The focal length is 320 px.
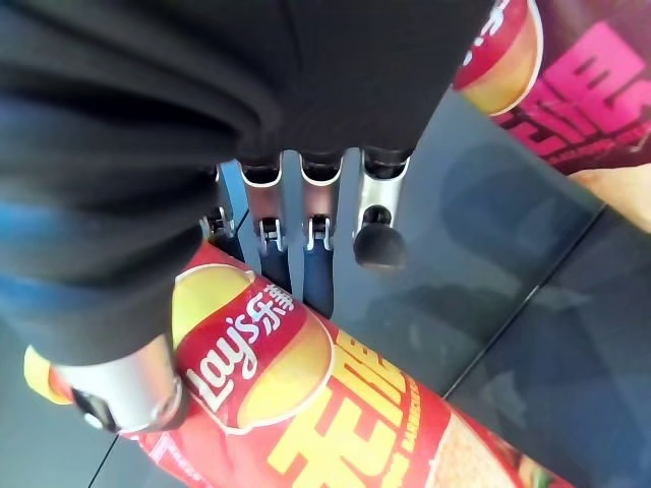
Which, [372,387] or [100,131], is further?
[372,387]

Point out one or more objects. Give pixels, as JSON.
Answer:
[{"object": "red chip can", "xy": [304, 407]}, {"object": "dark red bag", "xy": [600, 103]}]

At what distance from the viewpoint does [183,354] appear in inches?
3.54

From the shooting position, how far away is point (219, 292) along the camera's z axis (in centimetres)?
10.2

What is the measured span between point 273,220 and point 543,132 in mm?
103

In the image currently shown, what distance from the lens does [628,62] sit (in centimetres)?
8.5

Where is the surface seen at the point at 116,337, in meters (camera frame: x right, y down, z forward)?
(-0.039, 0.016, 0.065)

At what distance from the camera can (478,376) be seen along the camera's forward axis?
0.873 feet

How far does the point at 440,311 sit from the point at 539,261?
0.080 meters

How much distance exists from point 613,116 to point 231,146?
4.52 inches

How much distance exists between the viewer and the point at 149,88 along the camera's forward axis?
0.155ft

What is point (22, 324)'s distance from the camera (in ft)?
0.197

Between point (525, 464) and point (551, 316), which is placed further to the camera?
point (551, 316)

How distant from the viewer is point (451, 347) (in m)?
0.268

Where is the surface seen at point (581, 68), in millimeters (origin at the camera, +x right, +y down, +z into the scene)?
(78, -55, 91)

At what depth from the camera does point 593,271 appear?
222 mm

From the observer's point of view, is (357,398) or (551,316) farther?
(551,316)

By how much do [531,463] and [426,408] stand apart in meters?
0.038
